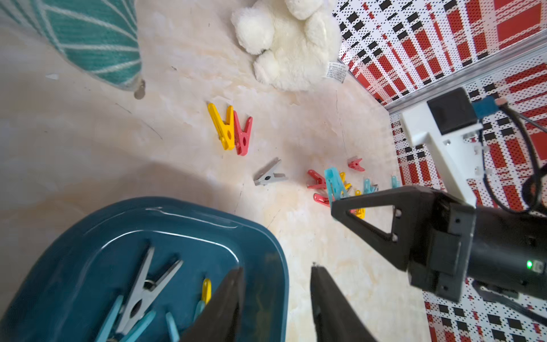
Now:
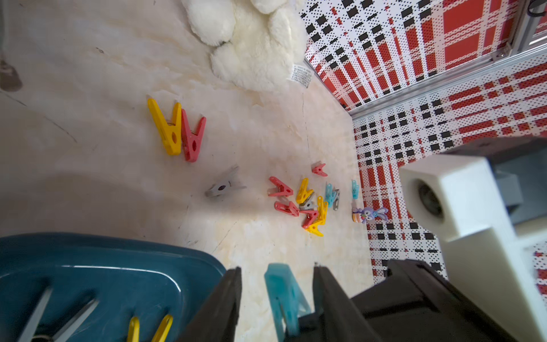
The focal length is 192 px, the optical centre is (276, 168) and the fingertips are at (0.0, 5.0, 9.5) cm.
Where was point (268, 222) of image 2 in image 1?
[308, 212]
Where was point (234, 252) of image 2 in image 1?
[279, 236]
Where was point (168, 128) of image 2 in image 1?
[224, 127]
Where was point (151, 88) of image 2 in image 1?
[209, 95]
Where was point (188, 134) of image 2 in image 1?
[239, 131]
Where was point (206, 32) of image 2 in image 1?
[251, 43]
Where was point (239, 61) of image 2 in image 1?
[278, 65]
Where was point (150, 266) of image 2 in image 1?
[216, 239]
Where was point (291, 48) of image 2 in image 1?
[326, 47]
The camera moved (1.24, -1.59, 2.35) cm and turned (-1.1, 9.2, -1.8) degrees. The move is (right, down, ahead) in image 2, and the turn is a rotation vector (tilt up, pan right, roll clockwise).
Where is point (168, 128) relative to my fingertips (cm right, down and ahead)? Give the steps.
In image 1: (224, 127)
Lens distortion: small
Without the rotation = (224, 127) rotated by (1.1, -9.2, 1.8) degrees = (190, 118)
Disparity in x = 190 − 168 = 22 px
Pixels from centre = 190 − 276 = -86 px
Depth = (focal length × move right − pixels from centre × move ahead) ÷ disparity = (192 × 1.24 − (-86) × 2.35) ÷ 22 = (238.08 − (-202.1)) ÷ 22 = 440.18 ÷ 22 = 20.0 cm
Right of the camera ≈ -11.2 cm
Down from the camera ≈ -3.9 cm
Offset = (right, down, depth) − fingertips = (-11.2, -3.9, 20.0) − (0.0, 5.0, 9.5) = (-11.2, -8.9, 10.5) cm
Between the fingers? no
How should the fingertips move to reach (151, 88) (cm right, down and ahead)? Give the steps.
In image 1: (209, 95)
Lens distortion: small
Without the rotation = (209, 95) rotated by (1.1, -9.2, 1.8) degrees = (174, 82)
Disparity in x = 174 − 151 = 23 px
Pixels from centre = 174 − 276 = -102 px
Depth = (focal length × move right − pixels from centre × move ahead) ÷ disparity = (192 × 1.24 − (-102) × 2.35) ÷ 23 = (238.08 − (-239.7)) ÷ 23 = 477.78 ÷ 23 = 20.8 cm
Right of the camera ≈ -13.6 cm
Down from the camera ≈ -8.2 cm
Offset = (right, down, depth) − fingertips = (-13.6, -8.2, 20.8) − (0.0, 5.0, 9.5) = (-13.6, -13.2, 11.3) cm
Between the fingers? no
